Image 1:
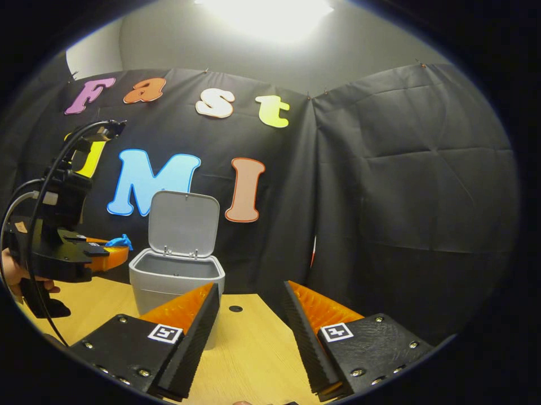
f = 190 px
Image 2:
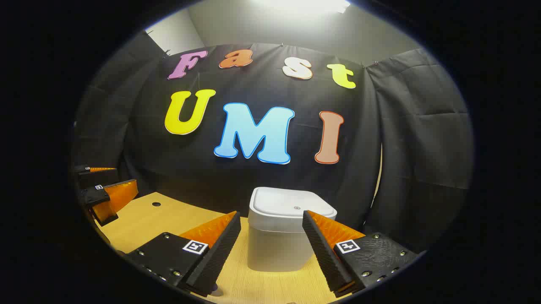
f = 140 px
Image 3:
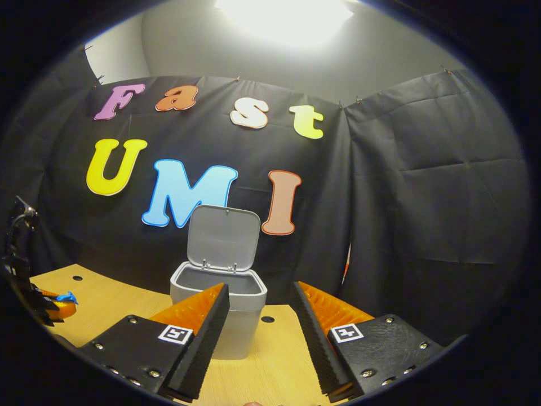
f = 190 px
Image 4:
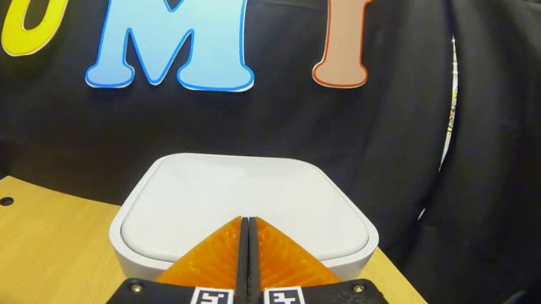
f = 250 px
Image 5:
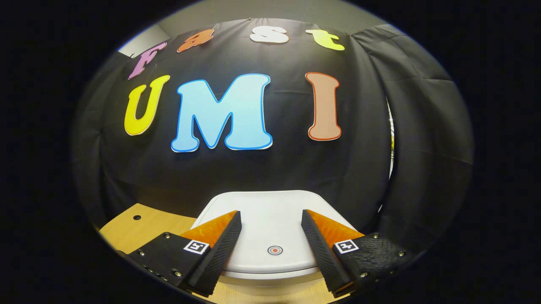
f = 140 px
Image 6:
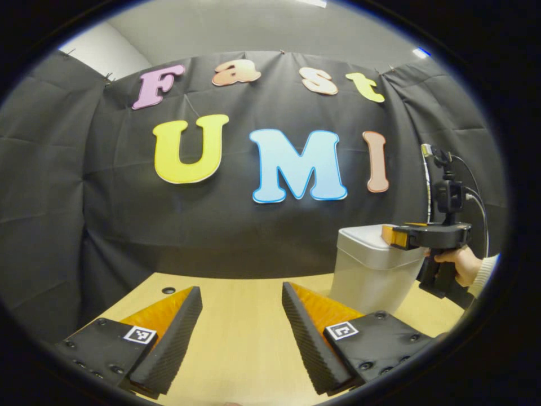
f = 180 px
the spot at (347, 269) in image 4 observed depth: 14.4 centimeters.
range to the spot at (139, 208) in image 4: 16.6 centimeters.
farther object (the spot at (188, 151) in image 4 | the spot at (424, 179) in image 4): The spot at (424, 179) in image 4.
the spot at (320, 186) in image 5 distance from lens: 52.2 centimeters.
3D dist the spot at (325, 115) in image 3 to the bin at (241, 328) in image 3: 118.6 centimeters.
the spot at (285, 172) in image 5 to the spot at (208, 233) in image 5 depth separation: 37.1 centimeters.
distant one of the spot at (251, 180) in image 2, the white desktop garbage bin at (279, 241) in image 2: The spot at (251, 180) in image 2.
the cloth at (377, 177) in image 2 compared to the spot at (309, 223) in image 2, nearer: The spot at (309, 223) in image 2.
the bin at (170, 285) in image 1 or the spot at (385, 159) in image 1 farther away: The spot at (385, 159) in image 1.
